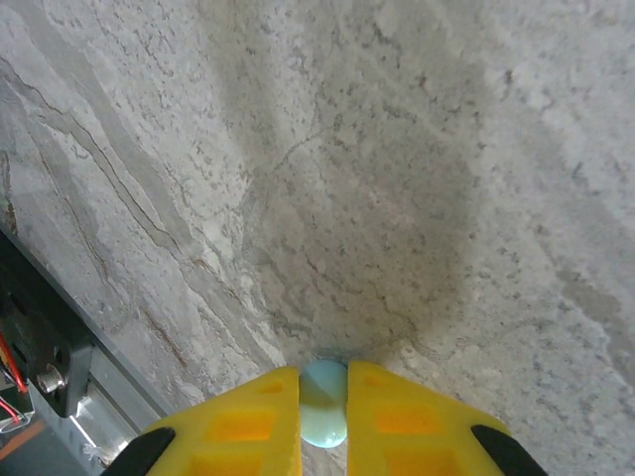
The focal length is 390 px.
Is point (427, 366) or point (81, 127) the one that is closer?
point (427, 366)

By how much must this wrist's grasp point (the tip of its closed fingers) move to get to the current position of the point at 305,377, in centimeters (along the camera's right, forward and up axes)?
(-0.5, 0.4, 0.1)

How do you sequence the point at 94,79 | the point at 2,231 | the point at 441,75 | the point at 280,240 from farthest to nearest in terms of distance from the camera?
the point at 2,231, the point at 94,79, the point at 280,240, the point at 441,75

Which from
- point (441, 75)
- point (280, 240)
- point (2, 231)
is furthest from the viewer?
point (2, 231)

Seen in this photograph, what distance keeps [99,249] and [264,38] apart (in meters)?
0.11

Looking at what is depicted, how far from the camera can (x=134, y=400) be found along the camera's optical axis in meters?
0.17

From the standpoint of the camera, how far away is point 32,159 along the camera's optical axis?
15.3 cm

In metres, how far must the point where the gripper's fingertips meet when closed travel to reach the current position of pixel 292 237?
0.04

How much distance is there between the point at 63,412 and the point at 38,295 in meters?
0.07

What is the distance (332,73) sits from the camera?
3.00 inches

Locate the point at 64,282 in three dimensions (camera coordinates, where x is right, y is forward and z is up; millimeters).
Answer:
(-113, 171, -19)

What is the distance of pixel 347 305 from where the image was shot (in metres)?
0.09

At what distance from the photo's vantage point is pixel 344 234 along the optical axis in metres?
0.09

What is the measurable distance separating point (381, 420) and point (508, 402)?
0.093ft

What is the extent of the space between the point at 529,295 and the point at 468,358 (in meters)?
0.02

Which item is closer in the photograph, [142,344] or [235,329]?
[235,329]

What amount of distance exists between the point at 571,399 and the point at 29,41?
7.19 inches

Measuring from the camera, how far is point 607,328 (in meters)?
0.06

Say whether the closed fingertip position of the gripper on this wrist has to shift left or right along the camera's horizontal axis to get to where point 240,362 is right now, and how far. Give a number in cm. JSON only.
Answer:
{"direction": "left", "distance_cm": 2.5}

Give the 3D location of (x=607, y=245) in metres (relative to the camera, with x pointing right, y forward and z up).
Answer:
(0.046, 0.061, -0.001)

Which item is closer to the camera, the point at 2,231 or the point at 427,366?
the point at 427,366

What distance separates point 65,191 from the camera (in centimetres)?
14.7

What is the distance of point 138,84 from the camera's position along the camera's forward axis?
0.352 ft

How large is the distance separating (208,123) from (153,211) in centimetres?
3.9

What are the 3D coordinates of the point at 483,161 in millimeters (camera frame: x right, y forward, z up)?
(28, 67, 13)

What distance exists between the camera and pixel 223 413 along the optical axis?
7.1 centimetres

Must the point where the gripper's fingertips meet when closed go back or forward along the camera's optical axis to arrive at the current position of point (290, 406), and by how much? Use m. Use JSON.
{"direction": "back", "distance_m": 0.022}
